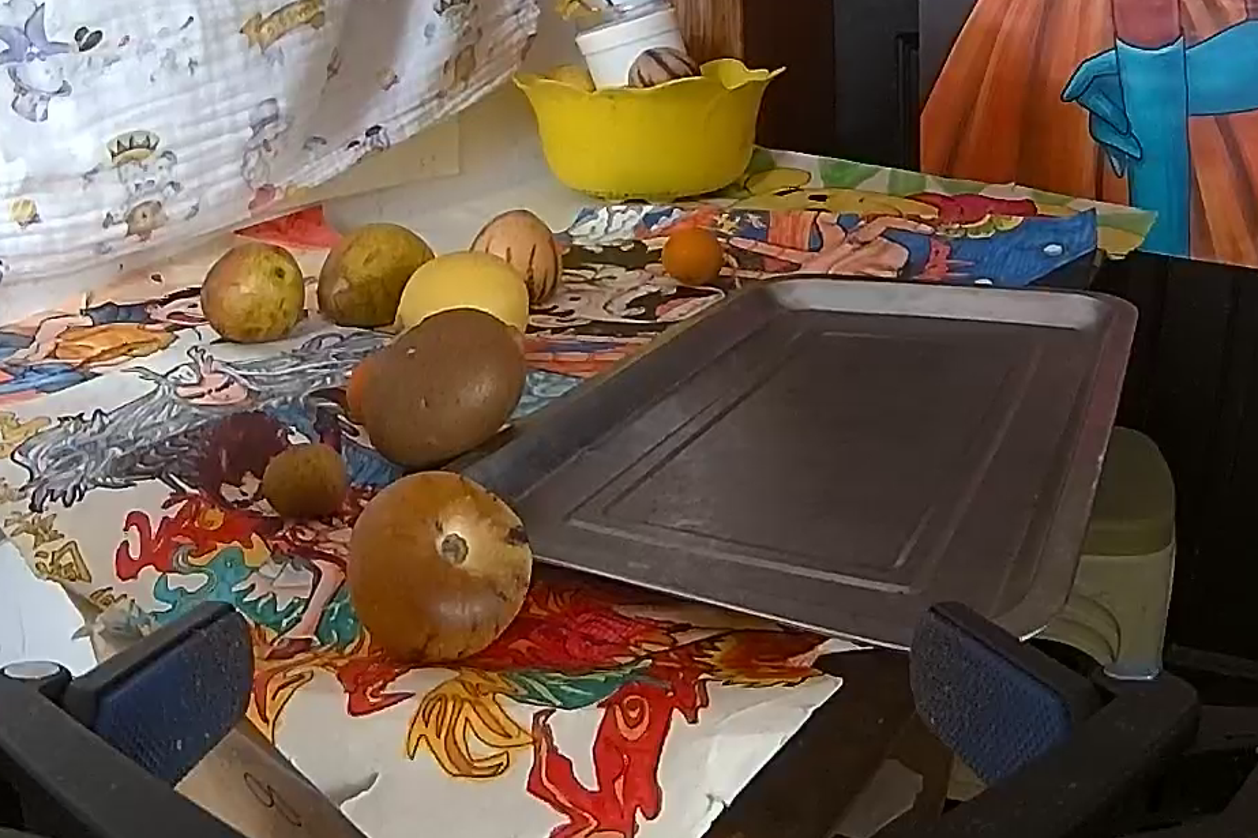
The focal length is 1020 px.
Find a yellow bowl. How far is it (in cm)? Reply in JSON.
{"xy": [664, 142], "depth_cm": 75.4}
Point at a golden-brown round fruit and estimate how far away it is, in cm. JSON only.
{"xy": [436, 548], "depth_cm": 25.0}
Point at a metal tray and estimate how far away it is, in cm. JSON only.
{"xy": [830, 457], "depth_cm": 35.8}
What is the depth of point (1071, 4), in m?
0.90
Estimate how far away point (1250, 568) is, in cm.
95.7
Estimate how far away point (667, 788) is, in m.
0.21
